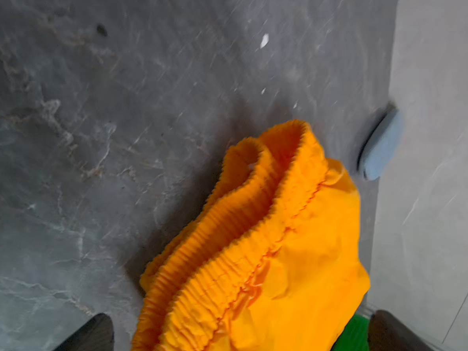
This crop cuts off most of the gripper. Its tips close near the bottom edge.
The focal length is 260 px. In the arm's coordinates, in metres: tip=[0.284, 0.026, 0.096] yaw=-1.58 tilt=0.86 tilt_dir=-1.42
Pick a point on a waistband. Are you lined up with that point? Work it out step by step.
Waistband: at (232, 241)
Where the gripper would land if lowered vertically: (119, 238)
Offset right in the picture ~ 0.047 m
Offset up in the picture ~ -0.006 m
Picture right, in the arm's axes = (cos(yaw), sin(yaw)) = (cos(-1.58), sin(-1.58)) = (-0.009, -1.000)
Picture up, in the arm's axes = (-sin(yaw), cos(yaw)) = (1.000, -0.009)
Move = offset right * picture right + offset up * picture up = 0.047 * (-0.009, -1.000) + (-0.006) * (1.000, -0.009) = (-0.006, -0.047) m
New position = tip + move = (0.284, 0.026) + (-0.006, -0.047) = (0.278, -0.021) m
Distance to move = sqrt((-0.006)**2 + (-0.047)**2) = 0.047 m
Lined up (within 0.02 m)? 0.047 >= 0.02, so no
